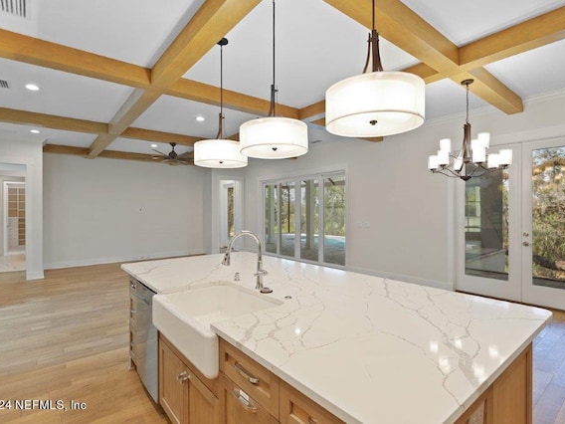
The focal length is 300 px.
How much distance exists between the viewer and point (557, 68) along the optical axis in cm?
303

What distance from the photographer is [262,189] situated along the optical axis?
26.8 ft

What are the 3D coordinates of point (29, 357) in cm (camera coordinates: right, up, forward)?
(-231, -133, 282)

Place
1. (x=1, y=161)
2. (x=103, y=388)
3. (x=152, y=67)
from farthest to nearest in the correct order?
(x=1, y=161) > (x=152, y=67) > (x=103, y=388)

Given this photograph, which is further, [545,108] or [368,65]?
[545,108]

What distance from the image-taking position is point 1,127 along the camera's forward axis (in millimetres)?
5306

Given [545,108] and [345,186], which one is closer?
[545,108]

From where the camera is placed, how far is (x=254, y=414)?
3.55 feet

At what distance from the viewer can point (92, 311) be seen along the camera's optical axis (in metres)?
4.02

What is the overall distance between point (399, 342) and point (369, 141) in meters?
4.99

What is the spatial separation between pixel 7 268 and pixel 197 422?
25.7 feet

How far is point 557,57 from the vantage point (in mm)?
2806

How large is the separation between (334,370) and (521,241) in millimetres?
4333

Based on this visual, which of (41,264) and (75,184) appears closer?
(41,264)

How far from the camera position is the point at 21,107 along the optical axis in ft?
14.2

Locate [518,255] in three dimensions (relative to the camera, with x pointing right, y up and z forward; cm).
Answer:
(320, -59, 400)

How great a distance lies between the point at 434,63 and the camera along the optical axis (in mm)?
2599

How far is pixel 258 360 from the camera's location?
1013 mm

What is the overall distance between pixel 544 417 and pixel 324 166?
205 inches

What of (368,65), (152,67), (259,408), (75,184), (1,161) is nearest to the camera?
(259,408)

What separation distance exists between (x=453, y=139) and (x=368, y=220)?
1.96 m

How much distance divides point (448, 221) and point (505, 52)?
266cm

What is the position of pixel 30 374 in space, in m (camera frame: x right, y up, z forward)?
(-2.07, -1.34, 2.54)
